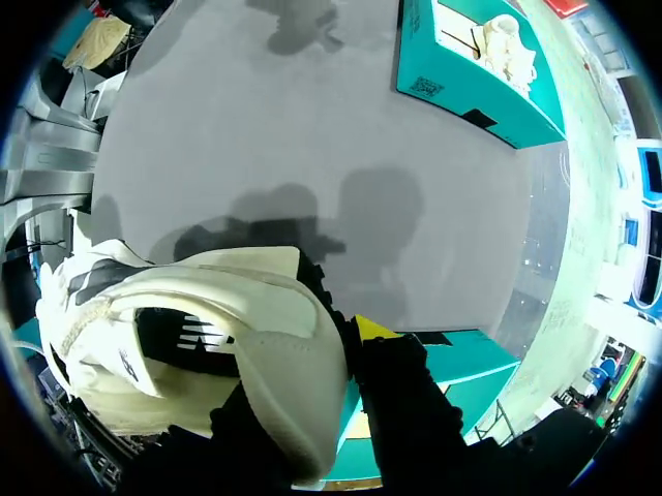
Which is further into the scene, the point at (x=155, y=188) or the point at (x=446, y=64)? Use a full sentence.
Between the point at (x=155, y=188) and the point at (x=446, y=64), the greater distance from the camera belongs to the point at (x=155, y=188).

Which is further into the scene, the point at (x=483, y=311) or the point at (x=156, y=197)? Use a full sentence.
Between the point at (x=483, y=311) and the point at (x=156, y=197), the greater distance from the camera belongs to the point at (x=483, y=311).

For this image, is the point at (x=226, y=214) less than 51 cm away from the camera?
Yep.

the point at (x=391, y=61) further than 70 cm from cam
Nope.

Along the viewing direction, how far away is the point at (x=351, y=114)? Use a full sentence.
Measured from the camera, the point at (x=351, y=114) is 28.8 cm away.

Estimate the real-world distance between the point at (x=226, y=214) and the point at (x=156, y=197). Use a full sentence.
Going straight from the point at (x=226, y=214) to the point at (x=156, y=197) covers 14.7 cm.

